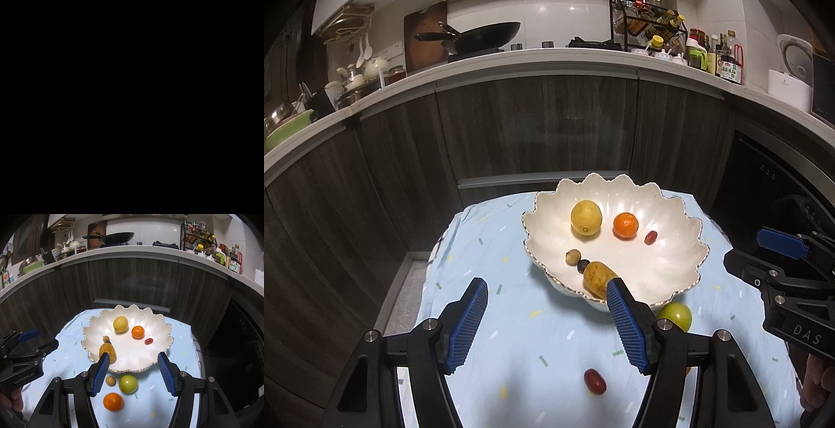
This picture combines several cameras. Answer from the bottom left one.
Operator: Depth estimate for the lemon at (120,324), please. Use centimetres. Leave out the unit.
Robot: 34.9
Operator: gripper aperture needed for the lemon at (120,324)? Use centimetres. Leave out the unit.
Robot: 5.5
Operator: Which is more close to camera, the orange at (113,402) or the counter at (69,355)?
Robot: orange
